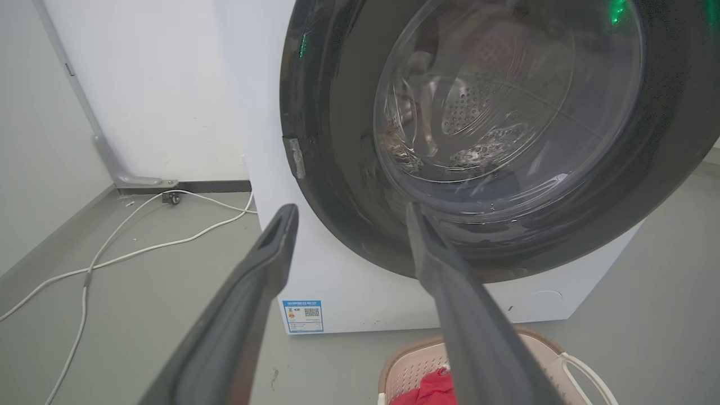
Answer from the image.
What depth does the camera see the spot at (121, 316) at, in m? 0.654 m
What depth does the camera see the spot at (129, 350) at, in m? 0.583 m
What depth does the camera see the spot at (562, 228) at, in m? 0.390 m
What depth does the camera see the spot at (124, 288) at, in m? 0.723 m
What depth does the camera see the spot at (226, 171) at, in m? 1.055 m
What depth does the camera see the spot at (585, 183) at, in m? 0.368 m
